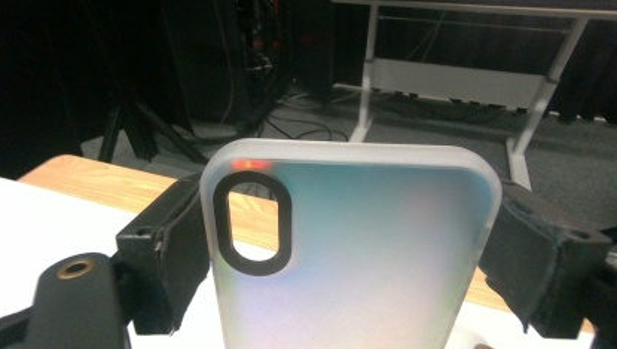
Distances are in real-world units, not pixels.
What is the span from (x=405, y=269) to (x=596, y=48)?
6.889ft

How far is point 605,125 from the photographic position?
5.811 ft

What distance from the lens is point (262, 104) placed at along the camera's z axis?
70.65 inches

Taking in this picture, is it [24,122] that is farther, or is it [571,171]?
[571,171]

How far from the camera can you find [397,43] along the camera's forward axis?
5.403 feet

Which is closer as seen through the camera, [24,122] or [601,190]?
[24,122]

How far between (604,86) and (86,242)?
7.363 feet

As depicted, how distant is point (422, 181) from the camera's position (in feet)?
0.223

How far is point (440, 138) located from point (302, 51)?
2.927 ft

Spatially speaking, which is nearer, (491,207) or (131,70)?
(491,207)

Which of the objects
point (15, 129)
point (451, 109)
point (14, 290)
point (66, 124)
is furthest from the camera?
point (451, 109)

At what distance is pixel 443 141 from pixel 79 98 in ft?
5.517

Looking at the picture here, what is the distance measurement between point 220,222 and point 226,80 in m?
1.515

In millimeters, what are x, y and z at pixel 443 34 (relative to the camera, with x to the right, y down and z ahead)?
(667, -689, 1582)

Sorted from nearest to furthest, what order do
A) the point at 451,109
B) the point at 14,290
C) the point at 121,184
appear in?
the point at 14,290
the point at 121,184
the point at 451,109

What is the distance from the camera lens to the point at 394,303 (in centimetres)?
8.3

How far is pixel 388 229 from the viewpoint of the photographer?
7.3 centimetres

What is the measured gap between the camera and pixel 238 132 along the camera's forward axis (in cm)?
174.2

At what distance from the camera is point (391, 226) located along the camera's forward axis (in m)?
0.073

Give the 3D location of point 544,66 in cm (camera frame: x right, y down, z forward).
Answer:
(113.3, -52.1, 153.7)

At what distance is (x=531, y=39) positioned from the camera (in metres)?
1.490

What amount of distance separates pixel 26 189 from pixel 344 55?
1.593m

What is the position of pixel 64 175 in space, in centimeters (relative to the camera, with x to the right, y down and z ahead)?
(-39.8, 0.2, 52.3)
